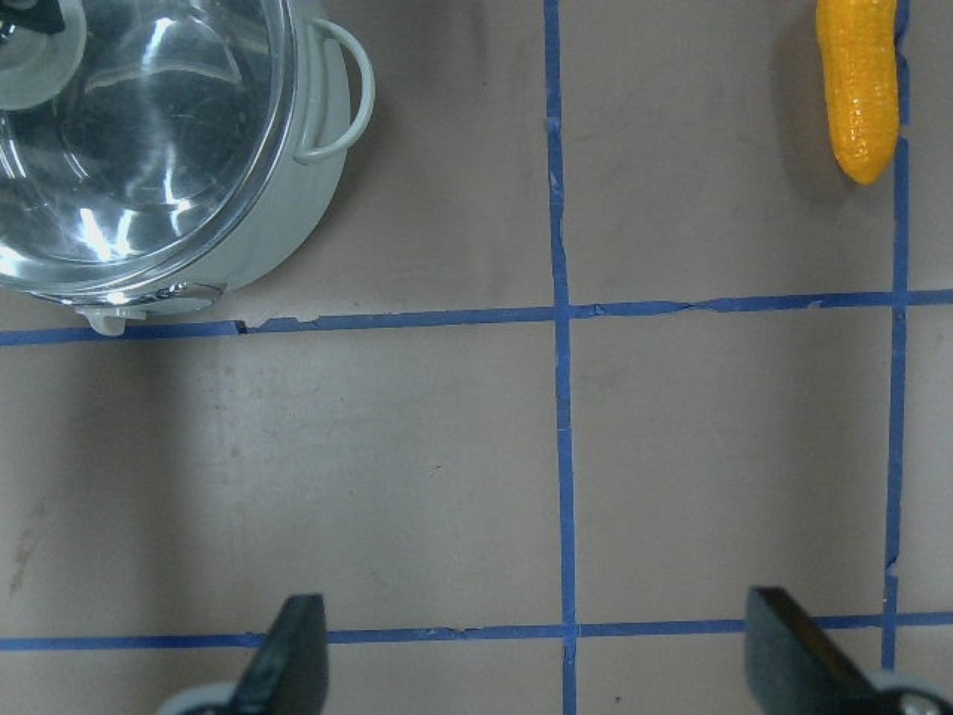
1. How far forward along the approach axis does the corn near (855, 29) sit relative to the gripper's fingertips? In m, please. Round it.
Roughly 0.29 metres
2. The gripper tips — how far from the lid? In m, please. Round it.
Roughly 0.40 metres
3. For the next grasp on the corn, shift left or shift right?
Right
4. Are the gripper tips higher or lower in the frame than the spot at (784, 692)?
Higher
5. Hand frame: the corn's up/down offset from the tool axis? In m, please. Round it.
0.24 metres up
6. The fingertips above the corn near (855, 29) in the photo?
No
